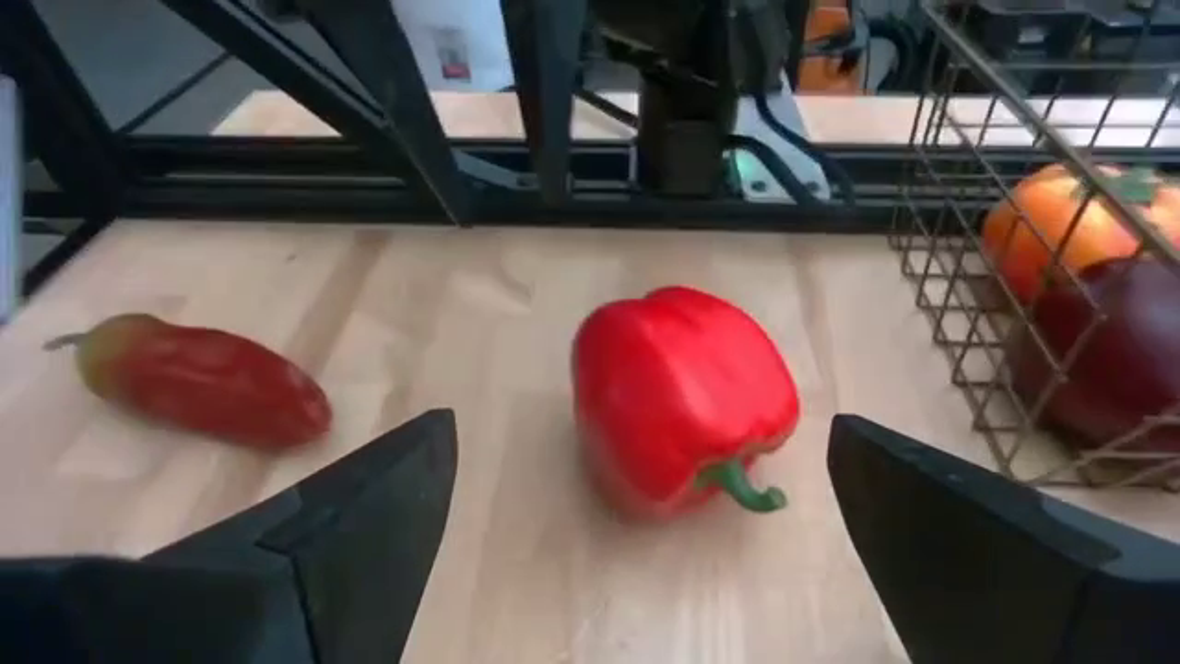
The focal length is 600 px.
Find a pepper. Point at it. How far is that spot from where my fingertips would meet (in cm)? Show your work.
Where the fingertips would meet: pixel (653, 436), depth ~ 10.9 cm
Pepper: pixel (683, 395), depth ~ 18.6 cm
Ahead = object depth - fingertip depth = 18.6 - 10.9 = 7.7 cm
Right of the fingertips ~ 1.7 cm
Down from the fingertips ~ 0.0 cm
Straight-line distance = sqrt(ahead**2 + right**2 + down**2) = sqrt(7.7**2 + 1.7**2 + 0.0**2) = 7.9 cm
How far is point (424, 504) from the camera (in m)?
0.090
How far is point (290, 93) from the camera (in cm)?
31.1
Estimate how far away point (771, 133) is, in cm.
35.7
